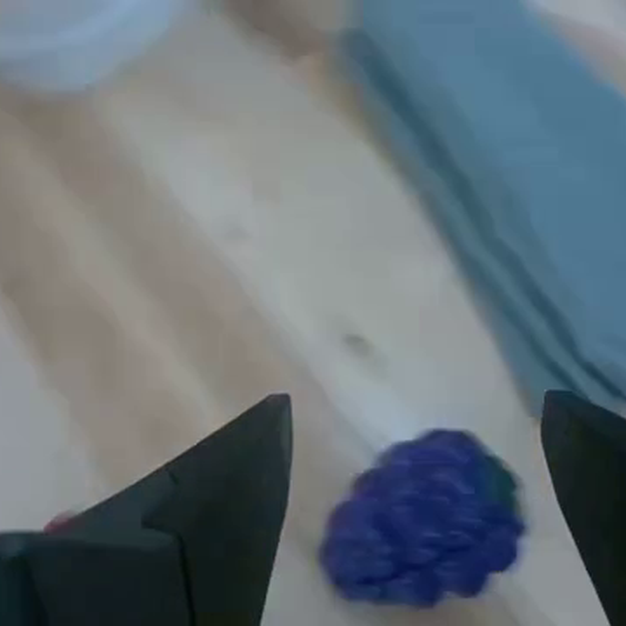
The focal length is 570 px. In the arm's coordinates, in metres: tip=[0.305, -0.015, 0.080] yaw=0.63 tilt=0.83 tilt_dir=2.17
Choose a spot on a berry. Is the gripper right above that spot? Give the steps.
Berry: at (421, 519)
Where the gripper would land: (395, 477)
Error right in the image ≈ 0.007 m
Error up in the image ≈ -0.011 m
Image right, in the arm's axes = (cos(yaw), sin(yaw)) = (cos(0.63), sin(0.63)) = (0.808, 0.589)
Image up, in the arm's axes = (-sin(yaw), cos(yaw)) = (-0.589, 0.808)
Move = error right * image right + error up * image up = 0.007 * (0.808, 0.589) + (-0.011) * (-0.589, 0.808) = (0.012, -0.005) m
New position = tip + move = (0.305, -0.015) + (0.012, -0.005) = (0.317, -0.020) m
Length of the move = sqrt(0.012^2 + (-0.005)^2) = 0.013 m
Lined up (within 0.02 m)? 0.013 < 0.02, so yes
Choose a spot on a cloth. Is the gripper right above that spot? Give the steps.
Cloth: at (572, 244)
Where the gripper would land: (395, 477)
Error right in the image ≈ 0.077 m
Error up in the image ≈ 0.099 m
Image right, in the arm's axes = (cos(yaw), sin(yaw)) = (cos(0.63), sin(0.63)) = (0.808, 0.589)
Image up, in the arm's axes = (-sin(yaw), cos(yaw)) = (-0.589, 0.808)
Move = error right * image right + error up * image up = 0.077 * (0.808, 0.589) + 0.099 * (-0.589, 0.808) = (0.004, 0.125) m
New position = tip + move = (0.305, -0.015) + (0.004, 0.125) = (0.309, 0.110) m
Length of the move = sqrt(0.004^2 + 0.125^2) = 0.125 m
Lined up (within 0.02 m)? 0.125 >= 0.02, so no
